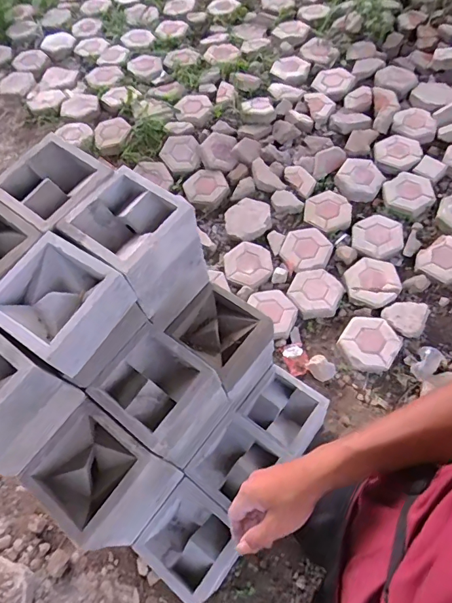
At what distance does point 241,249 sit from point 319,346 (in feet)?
1.70

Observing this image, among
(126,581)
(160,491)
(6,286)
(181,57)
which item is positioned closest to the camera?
(6,286)

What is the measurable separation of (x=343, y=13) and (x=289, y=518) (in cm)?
268.5

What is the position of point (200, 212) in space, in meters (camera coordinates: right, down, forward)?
(-0.120, -0.413, 1.944)

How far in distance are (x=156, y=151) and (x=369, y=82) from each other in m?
1.15

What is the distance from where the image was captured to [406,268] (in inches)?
66.54

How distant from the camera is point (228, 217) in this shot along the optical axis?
6.091 feet

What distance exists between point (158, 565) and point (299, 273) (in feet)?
3.74

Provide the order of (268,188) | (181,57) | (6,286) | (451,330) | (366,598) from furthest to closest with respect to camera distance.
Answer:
(181,57) → (268,188) → (451,330) → (6,286) → (366,598)

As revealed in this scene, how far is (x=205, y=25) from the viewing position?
2448 mm

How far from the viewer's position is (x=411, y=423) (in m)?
0.42

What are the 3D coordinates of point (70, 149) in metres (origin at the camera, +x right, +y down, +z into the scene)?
(-0.345, -0.336, 0.927)

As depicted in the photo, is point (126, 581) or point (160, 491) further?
point (126, 581)

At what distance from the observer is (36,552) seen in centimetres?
139.0

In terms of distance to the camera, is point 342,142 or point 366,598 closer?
point 366,598

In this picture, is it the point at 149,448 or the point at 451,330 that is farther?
the point at 451,330

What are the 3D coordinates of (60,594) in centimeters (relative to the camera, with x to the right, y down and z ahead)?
(-51.8, 91.7, 131.0)

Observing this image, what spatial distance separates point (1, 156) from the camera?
7.000 ft

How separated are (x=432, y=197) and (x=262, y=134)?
827mm

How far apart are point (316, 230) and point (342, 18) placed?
4.501 feet

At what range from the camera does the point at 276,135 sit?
200.8 centimetres

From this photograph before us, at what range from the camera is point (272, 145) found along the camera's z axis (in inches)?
78.58

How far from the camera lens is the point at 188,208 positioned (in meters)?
0.85
